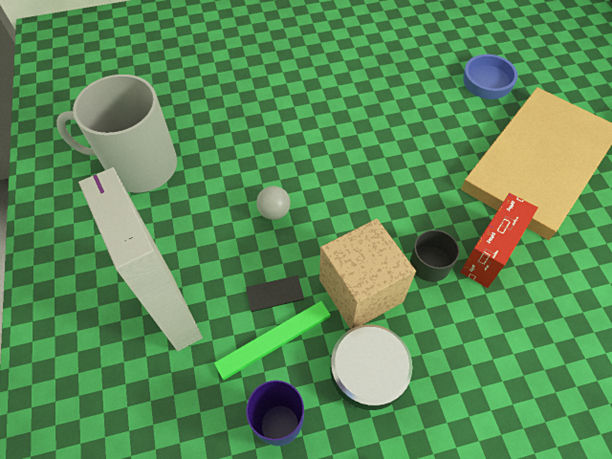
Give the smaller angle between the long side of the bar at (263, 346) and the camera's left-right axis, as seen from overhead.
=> Approx. 32°
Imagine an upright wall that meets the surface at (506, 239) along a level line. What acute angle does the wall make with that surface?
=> Approx. 90°
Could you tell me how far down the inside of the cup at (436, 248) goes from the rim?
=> Approx. 1.4 inches
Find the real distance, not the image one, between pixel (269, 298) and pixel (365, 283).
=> Approx. 5.3 inches
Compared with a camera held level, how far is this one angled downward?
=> Approx. 60°
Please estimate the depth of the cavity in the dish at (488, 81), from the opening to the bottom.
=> Approx. 0.6 inches
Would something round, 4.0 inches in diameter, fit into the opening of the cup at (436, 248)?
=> Nope
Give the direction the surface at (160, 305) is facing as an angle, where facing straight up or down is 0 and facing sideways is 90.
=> Approx. 90°
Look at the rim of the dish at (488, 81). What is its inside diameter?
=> Approx. 2.7 inches
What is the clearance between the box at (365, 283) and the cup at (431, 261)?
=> Approx. 1.3 inches
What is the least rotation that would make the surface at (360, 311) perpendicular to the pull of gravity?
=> Approx. 90°
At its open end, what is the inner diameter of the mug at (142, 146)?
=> Approx. 3.6 inches
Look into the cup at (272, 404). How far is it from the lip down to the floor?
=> Approx. 3.1 inches
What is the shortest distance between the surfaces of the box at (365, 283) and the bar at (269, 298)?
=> Approx. 0.9 inches
